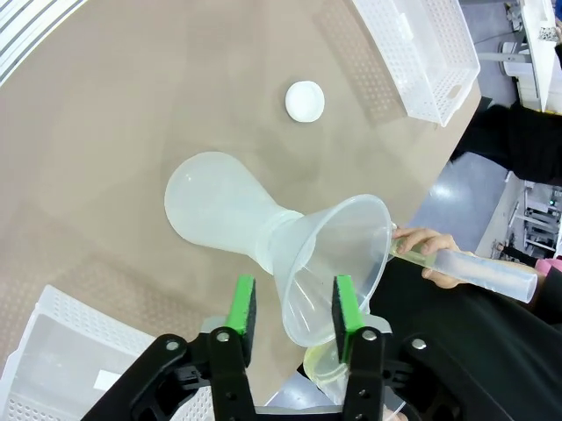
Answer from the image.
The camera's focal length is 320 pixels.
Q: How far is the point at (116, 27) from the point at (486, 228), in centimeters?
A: ~397.6 cm
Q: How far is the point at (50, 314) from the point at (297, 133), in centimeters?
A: ~34.8 cm
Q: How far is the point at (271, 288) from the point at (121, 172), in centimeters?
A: ~25.8 cm
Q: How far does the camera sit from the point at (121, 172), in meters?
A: 0.294 m or so.
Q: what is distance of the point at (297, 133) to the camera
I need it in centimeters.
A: 40.0 cm from the camera.
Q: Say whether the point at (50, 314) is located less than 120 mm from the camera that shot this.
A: no
